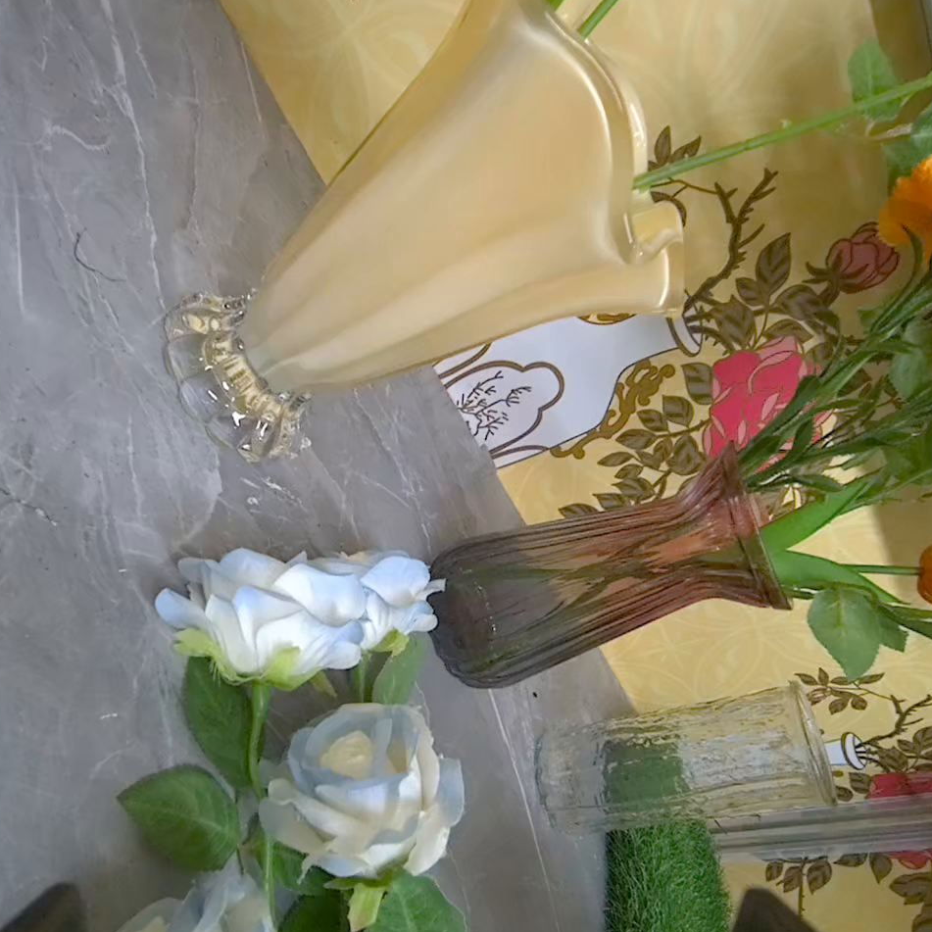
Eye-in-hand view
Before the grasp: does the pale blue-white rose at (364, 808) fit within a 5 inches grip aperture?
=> yes
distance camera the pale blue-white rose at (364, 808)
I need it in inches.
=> 9.7 inches
